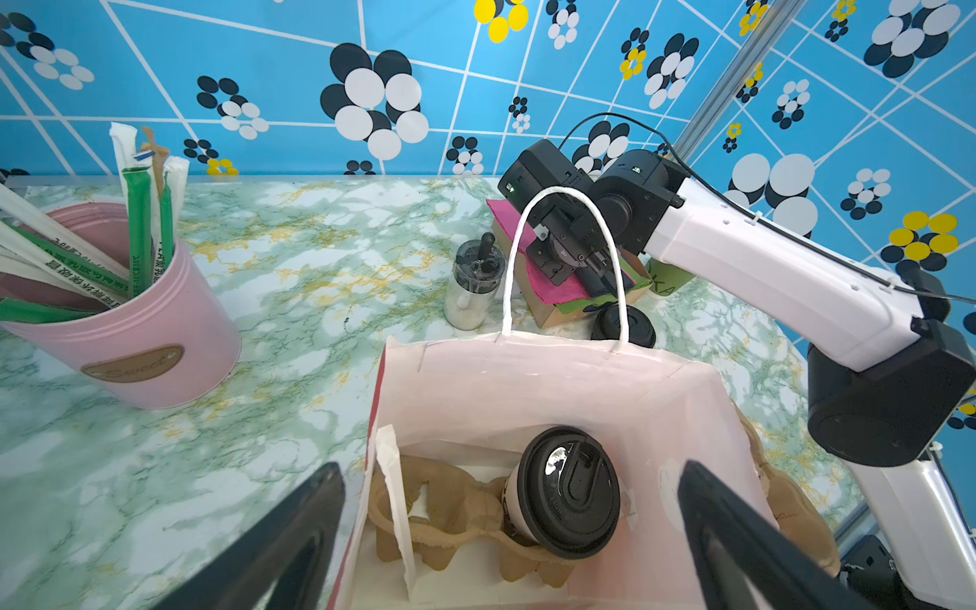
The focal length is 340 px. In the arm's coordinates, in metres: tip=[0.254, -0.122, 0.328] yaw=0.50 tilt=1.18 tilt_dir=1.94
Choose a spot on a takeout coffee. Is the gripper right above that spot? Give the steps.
Takeout coffee: at (567, 491)
Going straight down, the gripper lands at: (419, 548)
Error right in the picture ≈ 0.104 m
Error up in the picture ≈ 0.032 m
Picture right, in the arm's axes = (cos(yaw), sin(yaw)) = (cos(0.50), sin(0.50)) = (0.878, 0.479)
Picture up, in the arm's axes = (-sin(yaw), cos(yaw)) = (-0.479, 0.878)
Move = error right * picture right + error up * picture up = 0.104 * (0.878, 0.479) + 0.032 * (-0.479, 0.878) = (0.076, 0.078) m
Goal = tip + move = (0.254, -0.122) + (0.076, 0.078) = (0.330, -0.044) m
Distance to move = sqrt(0.076^2 + 0.078^2) = 0.109 m
Lined up (within 0.02 m)? 0.109 >= 0.02, so no
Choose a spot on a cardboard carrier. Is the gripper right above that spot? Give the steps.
Cardboard carrier: at (438, 502)
Going straight down, the gripper lands at: (419, 548)
Error right in the picture ≈ 0.021 m
Error up in the picture ≈ 0.040 m
Picture right, in the arm's axes = (cos(yaw), sin(yaw)) = (cos(0.50), sin(0.50)) = (0.878, 0.479)
Picture up, in the arm's axes = (-sin(yaw), cos(yaw)) = (-0.479, 0.878)
Move = error right * picture right + error up * picture up = 0.021 * (0.878, 0.479) + 0.040 * (-0.479, 0.878) = (-0.001, 0.045) m
Goal = tip + move = (0.254, -0.122) + (-0.001, 0.045) = (0.253, -0.077) m
Distance to move = sqrt((-0.001)^2 + 0.045^2) = 0.045 m
Lined up (within 0.02 m)? 0.045 >= 0.02, so no
